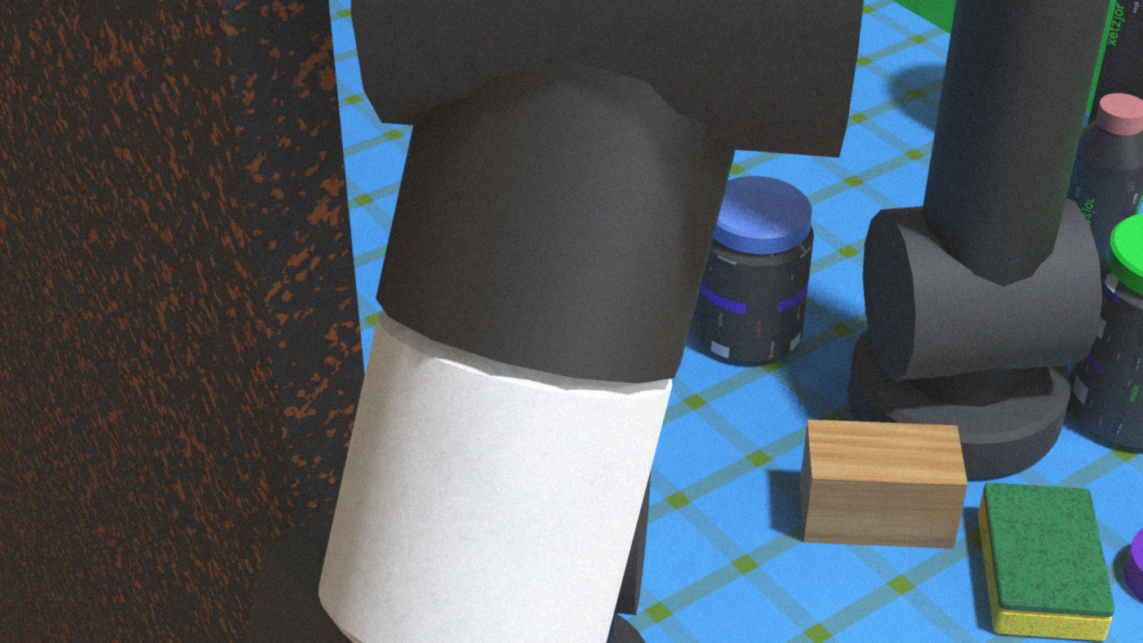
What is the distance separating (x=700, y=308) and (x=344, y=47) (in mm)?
451

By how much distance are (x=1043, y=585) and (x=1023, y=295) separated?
0.16m

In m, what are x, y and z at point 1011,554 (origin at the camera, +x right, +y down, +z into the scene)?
(0.233, 0.123, 0.899)

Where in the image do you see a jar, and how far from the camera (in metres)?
[756, 272], 1.005 metres

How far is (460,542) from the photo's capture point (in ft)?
0.90

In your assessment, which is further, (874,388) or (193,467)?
(874,388)

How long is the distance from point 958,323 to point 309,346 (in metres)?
0.64

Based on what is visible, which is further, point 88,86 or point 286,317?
point 88,86

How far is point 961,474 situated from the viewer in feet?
2.99

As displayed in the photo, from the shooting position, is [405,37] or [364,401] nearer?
[405,37]

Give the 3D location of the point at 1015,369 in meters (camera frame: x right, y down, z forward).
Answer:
(0.252, 0.027, 0.965)

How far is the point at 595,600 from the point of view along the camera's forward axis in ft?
0.94

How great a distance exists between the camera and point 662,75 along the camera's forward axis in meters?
0.26

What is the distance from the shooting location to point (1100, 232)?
1.13 meters

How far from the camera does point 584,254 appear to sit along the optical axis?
0.26 m

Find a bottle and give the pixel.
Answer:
[1109,166]

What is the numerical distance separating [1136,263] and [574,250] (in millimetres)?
738

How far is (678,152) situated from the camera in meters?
0.27

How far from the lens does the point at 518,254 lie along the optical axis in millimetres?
264
